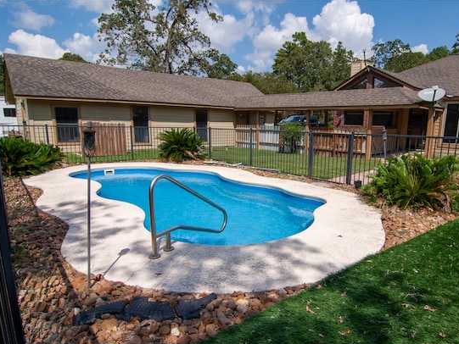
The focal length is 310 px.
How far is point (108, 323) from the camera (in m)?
2.618
